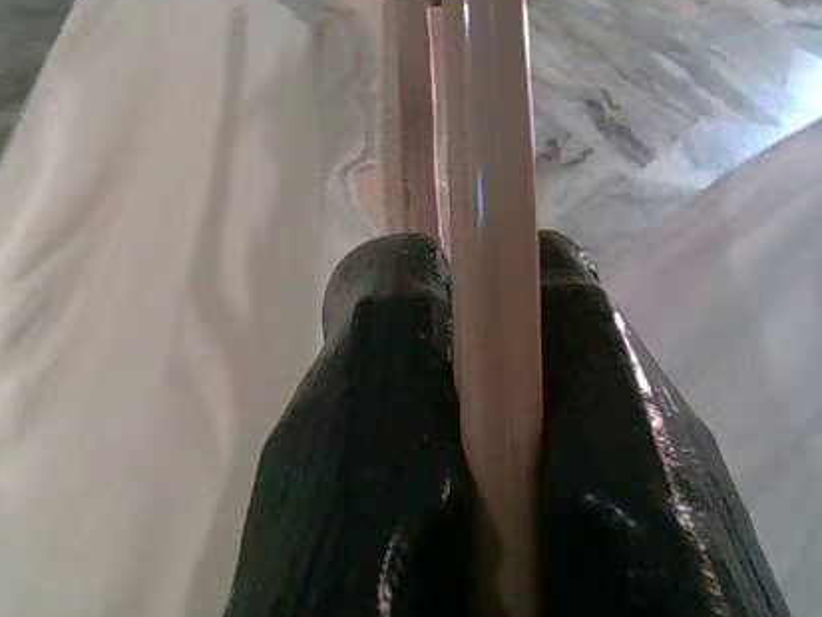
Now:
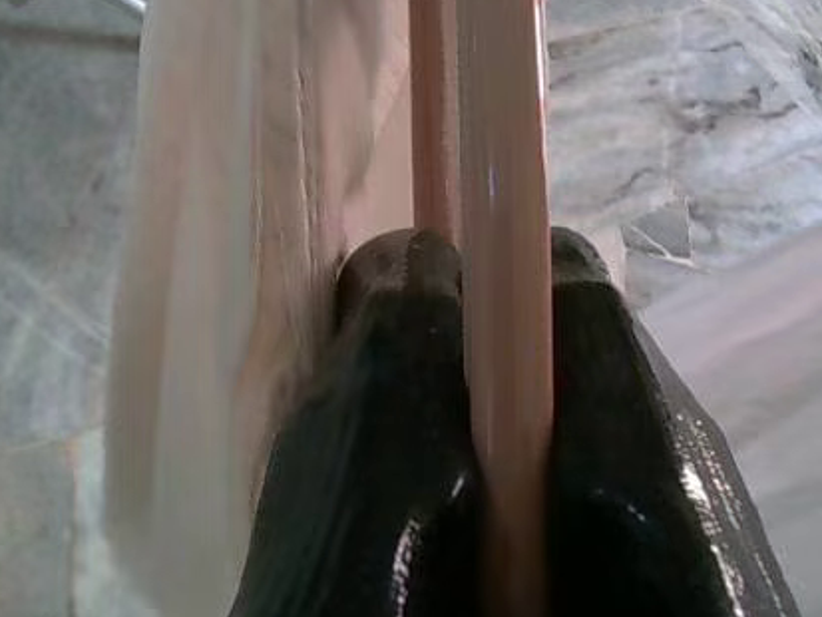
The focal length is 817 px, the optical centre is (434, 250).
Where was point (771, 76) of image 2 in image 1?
[564, 127]
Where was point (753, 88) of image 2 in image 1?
[550, 140]
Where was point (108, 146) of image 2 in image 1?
out of view
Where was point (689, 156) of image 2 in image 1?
hidden
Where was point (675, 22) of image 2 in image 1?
hidden
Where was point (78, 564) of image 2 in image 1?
out of view
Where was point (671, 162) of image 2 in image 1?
hidden
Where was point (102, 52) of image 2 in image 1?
out of view
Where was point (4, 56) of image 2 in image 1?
out of view
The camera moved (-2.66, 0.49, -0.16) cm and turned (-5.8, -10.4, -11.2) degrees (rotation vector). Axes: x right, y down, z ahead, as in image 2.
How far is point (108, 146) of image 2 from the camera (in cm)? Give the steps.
Match in image 1: out of view, so can't triangulate
Estimated depth: about 92.1 cm
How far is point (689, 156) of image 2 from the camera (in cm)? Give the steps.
Match in image 1: hidden, so can't triangulate
Estimated depth: about 114.1 cm
